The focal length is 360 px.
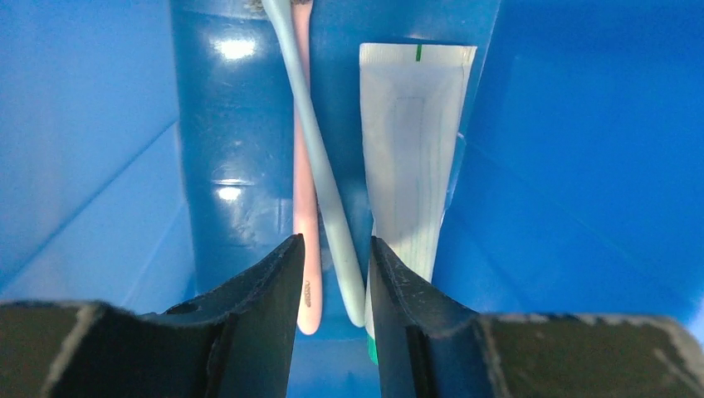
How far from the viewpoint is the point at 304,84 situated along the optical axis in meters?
0.138

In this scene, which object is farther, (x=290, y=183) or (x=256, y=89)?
(x=290, y=183)

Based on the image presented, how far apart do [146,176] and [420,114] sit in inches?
3.92

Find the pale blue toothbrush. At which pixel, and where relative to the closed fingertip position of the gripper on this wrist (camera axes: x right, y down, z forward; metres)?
[313, 141], offset (-0.009, -0.042, -0.004)

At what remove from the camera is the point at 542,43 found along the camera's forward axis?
0.122 m

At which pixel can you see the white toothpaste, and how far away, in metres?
(411, 148), 0.144 metres

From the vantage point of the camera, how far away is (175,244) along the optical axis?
0.147 metres

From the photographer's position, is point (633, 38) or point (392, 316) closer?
point (392, 316)

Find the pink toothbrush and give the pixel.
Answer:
[305, 232]

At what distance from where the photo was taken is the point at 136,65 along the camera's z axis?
10.2 cm

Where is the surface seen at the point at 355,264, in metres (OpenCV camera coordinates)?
(0.002, 0.031, 0.179)

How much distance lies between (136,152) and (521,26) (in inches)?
5.48

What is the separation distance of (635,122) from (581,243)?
3.6cm

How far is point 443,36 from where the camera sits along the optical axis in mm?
143

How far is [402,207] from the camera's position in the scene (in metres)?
0.155

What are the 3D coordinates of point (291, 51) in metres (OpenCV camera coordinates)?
(-0.022, -0.056, 0.133)

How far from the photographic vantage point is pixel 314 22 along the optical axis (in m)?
0.134

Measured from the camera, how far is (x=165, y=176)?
132 mm

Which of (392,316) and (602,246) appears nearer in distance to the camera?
(392,316)

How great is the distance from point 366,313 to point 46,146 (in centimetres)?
15.7
